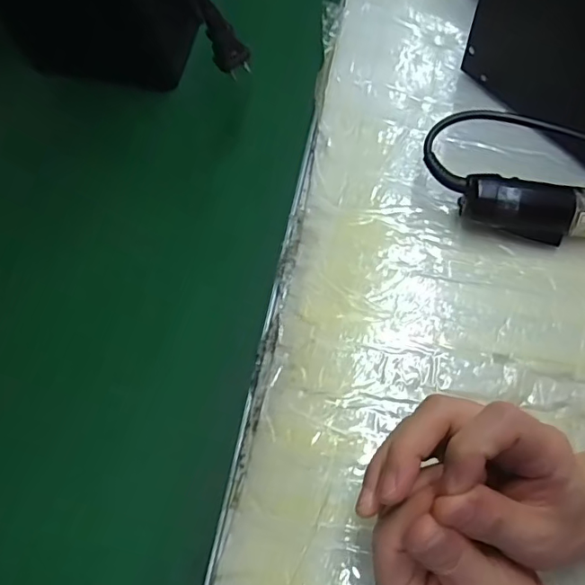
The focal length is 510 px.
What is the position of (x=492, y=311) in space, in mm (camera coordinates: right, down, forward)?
(153, 14, 367)

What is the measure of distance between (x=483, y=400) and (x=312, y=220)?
0.192 meters

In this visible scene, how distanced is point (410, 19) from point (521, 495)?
1.466ft

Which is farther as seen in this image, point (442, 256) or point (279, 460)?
point (442, 256)

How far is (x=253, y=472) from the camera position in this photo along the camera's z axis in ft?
1.126

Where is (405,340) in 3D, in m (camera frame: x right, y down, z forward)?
(0.085, 0.035, 0.365)

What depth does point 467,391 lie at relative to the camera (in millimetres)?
346

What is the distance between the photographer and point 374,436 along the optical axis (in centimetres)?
33.9

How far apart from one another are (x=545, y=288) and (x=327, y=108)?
0.783ft

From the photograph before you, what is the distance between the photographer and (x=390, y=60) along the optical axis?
1.561 feet

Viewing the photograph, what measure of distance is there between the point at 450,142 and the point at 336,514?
1.027ft

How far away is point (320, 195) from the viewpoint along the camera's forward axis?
425 millimetres

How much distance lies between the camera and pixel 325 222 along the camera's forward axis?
41.3 centimetres

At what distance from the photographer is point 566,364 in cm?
34.6

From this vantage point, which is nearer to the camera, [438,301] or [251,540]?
[251,540]

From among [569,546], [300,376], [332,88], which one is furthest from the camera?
[332,88]

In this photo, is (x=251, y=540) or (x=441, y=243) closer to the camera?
(x=251, y=540)

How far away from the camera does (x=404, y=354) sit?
36.1 cm

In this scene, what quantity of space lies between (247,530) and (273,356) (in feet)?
0.386

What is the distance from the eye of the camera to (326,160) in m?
0.437

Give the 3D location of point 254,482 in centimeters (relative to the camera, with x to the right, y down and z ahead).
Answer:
(-2.2, 12.6, 34.0)

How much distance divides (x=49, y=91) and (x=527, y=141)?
0.427 meters

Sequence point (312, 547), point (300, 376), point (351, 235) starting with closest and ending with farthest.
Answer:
point (312, 547), point (300, 376), point (351, 235)
